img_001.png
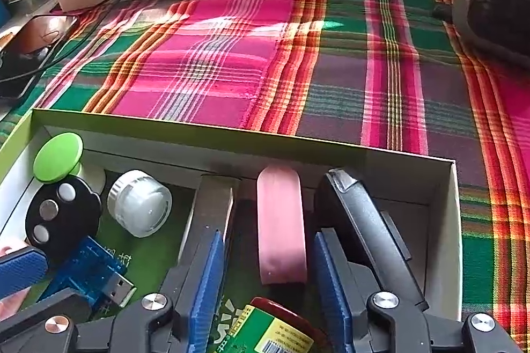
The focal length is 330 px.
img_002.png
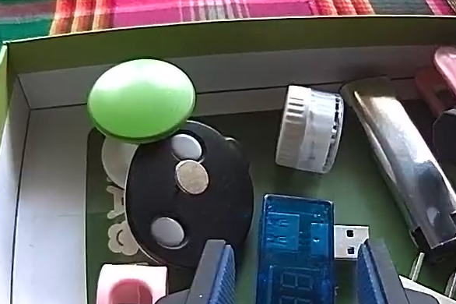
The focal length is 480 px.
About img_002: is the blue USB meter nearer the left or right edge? right
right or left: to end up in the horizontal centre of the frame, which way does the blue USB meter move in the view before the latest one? right
